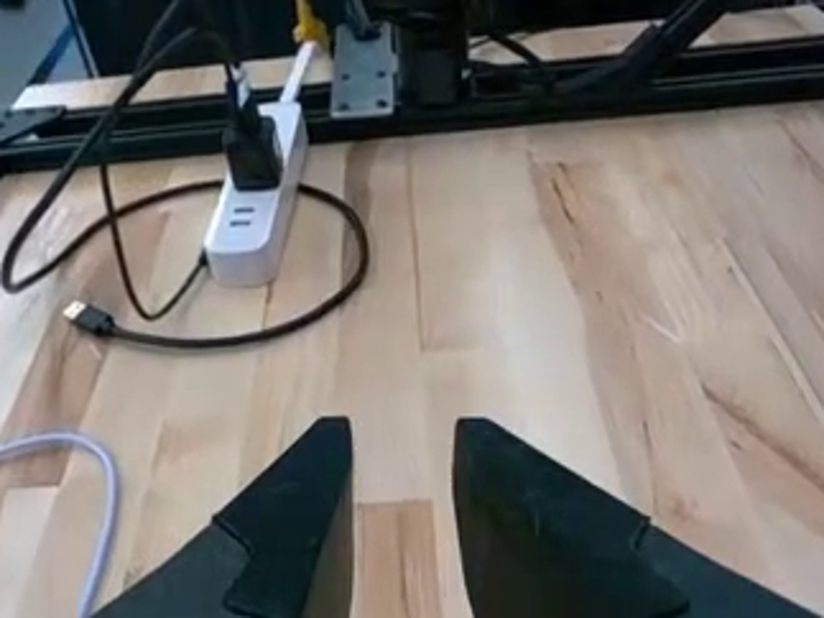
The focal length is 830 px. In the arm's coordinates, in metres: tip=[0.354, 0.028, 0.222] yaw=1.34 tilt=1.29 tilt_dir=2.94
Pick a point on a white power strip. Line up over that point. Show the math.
White power strip: at (246, 238)
Where the gripper would land: below the image
Offset right in the image ≈ -0.084 m
Offset up in the image ≈ 0.366 m
Image right, in the arm's axes = (cos(yaw), sin(yaw)) = (cos(1.34), sin(1.34)) = (0.229, 0.973)
Image up, in the arm's axes = (-sin(yaw), cos(yaw)) = (-0.973, 0.229)
Move = offset right · image right + offset up · image up = -0.084 · (0.229, 0.973) + 0.366 · (-0.973, 0.229) = (-0.375, 0.002) m
New position = tip + move = (0.354, 0.028) + (-0.375, 0.002) = (-0.021, 0.030) m
Distance to move = √((-0.375)² + 0.002²) = 0.375 m
Lined up before moving (within 0.02 m)? 0.375 ≥ 0.02, so no
